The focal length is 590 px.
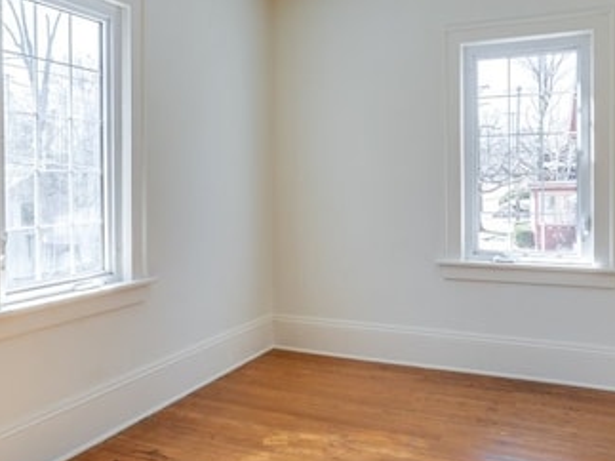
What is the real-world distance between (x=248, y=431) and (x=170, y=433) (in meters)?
0.38

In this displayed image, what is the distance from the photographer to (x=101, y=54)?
287 cm

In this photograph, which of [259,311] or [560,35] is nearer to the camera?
[560,35]

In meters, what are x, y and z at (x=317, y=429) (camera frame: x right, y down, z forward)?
(0.05, 0.97, 2.97)

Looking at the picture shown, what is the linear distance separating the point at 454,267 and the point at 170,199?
183 cm

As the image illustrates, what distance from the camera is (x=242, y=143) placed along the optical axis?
395 centimetres

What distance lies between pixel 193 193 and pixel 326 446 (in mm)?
1599

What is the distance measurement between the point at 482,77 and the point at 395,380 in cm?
198

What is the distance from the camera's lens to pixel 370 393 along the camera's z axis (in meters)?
3.47

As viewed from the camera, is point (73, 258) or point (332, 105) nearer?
point (73, 258)

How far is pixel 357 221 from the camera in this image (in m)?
4.08

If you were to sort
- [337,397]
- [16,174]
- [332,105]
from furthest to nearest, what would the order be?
[332,105] > [337,397] > [16,174]

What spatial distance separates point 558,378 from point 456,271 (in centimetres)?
85

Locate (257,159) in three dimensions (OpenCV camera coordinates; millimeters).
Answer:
(-352, -512, 4152)

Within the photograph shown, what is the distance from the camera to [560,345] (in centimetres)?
359

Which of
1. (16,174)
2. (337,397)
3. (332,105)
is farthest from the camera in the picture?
(332,105)

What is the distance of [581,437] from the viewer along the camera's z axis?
287 centimetres

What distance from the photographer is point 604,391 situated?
137 inches

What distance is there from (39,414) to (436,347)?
7.88 feet

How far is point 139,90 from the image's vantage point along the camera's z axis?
2.98m

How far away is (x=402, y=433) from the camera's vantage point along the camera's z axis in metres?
2.92

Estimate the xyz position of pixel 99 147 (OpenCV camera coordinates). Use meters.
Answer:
(-1.03, -0.41, 2.89)

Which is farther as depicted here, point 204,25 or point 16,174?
point 204,25
